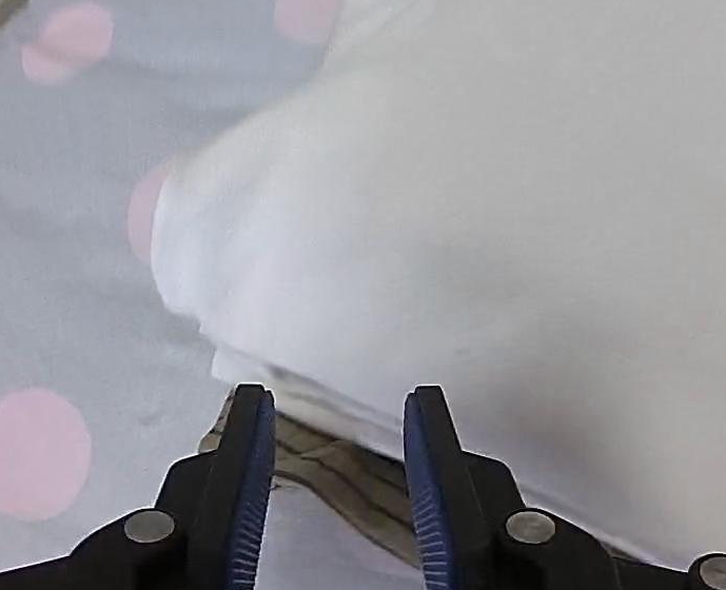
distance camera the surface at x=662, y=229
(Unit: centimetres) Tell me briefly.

It's about 15.6 centimeters away.

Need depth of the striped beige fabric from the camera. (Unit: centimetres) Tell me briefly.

Its depth is about 21.2 centimeters.

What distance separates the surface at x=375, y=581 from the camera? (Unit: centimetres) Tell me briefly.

Roughly 24.1 centimeters.

